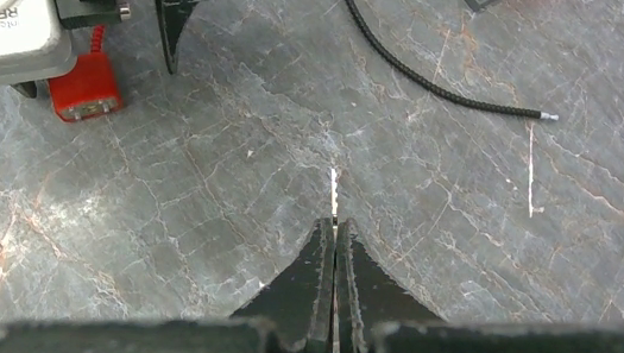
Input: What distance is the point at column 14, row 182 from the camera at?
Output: The depth of the point at column 14, row 182 is 29.0 centimetres.
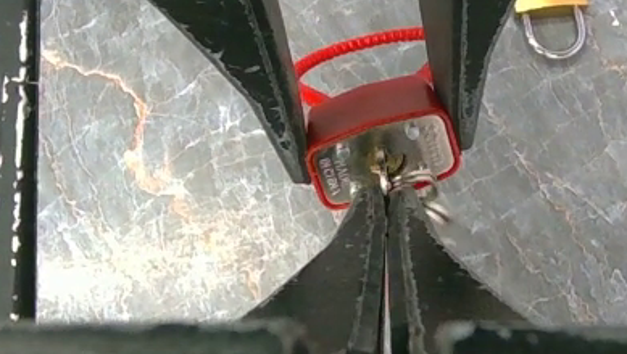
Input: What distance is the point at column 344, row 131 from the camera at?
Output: The depth of the point at column 344, row 131 is 15.5 centimetres.
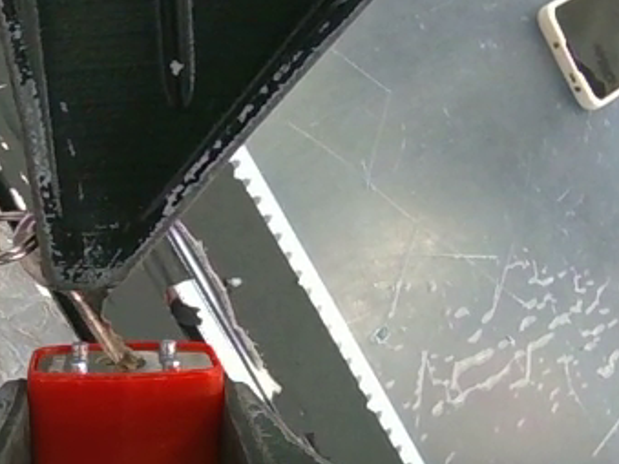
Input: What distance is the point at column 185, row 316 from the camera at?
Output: The depth of the point at column 185, row 316 is 37.3 centimetres.
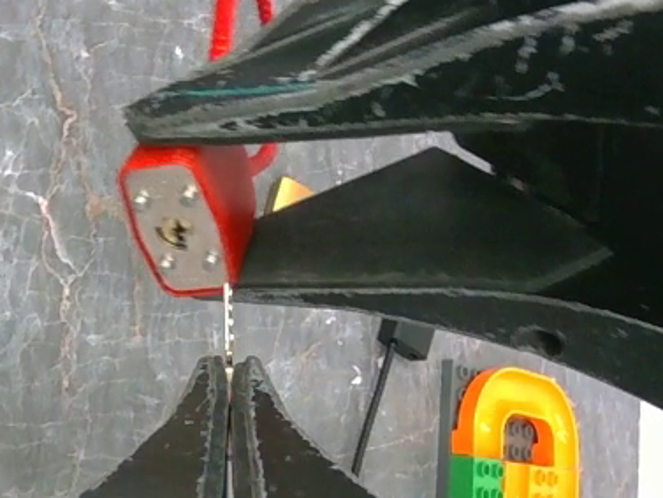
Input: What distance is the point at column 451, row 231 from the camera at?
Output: The depth of the point at column 451, row 231 is 16.8 centimetres.
